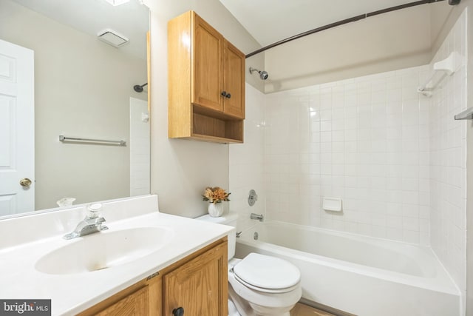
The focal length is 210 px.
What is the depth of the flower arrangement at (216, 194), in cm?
158.4
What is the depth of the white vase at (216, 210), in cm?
157.7
